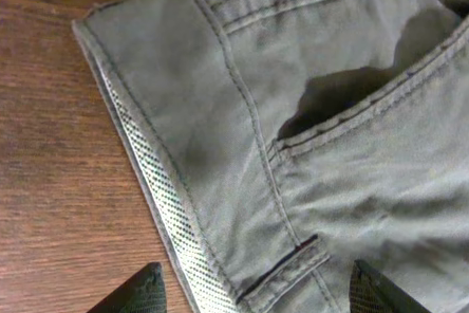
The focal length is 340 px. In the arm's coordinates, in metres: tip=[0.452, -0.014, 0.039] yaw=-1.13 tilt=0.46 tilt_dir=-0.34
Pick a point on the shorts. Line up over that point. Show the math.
Shorts: pixel (397, 126)
Where the gripper would land: (225, 235)
Gap right in the picture ≈ 0.078 m
Gap up in the picture ≈ 0.041 m
Picture right, in the arm's axes = (cos(yaw), sin(yaw)) = (cos(-1.13), sin(-1.13)) = (0.427, -0.904)
Picture up, in the arm's axes = (-sin(yaw), cos(yaw)) = (0.904, 0.427)
Move = gap right · picture right + gap up · picture up = 0.078 · (0.427, -0.904) + 0.041 · (0.904, 0.427) = (0.070, -0.053) m
New position = tip + move = (0.452, -0.014) + (0.070, -0.053) = (0.522, -0.067) m
Distance to move = √(0.070² + (-0.053)²) = 0.088 m
Lined up already (within 0.02 m)? 0.088 ≥ 0.02, so no
